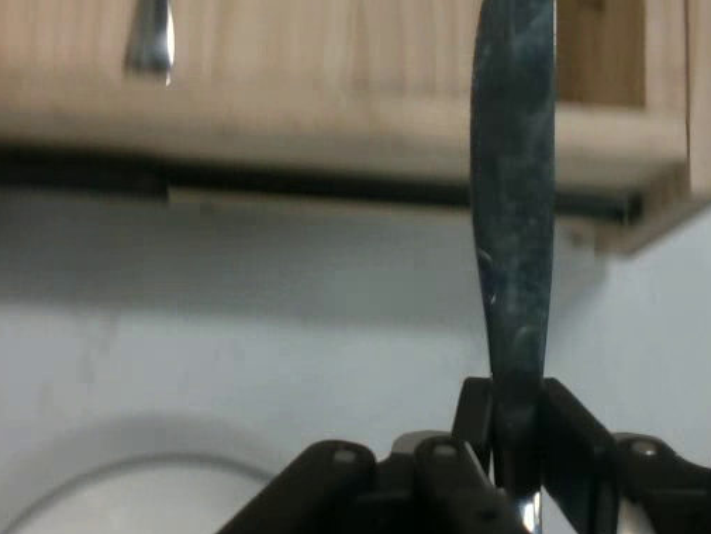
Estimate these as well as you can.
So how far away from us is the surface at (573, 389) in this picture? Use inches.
About 14.5 inches
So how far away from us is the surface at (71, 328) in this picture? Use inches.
About 14.5 inches
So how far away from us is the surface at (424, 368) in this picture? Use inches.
About 14.5 inches
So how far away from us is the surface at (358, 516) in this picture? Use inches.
About 5.2 inches
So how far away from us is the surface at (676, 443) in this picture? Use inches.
About 14.4 inches
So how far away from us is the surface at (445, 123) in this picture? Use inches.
About 12.1 inches
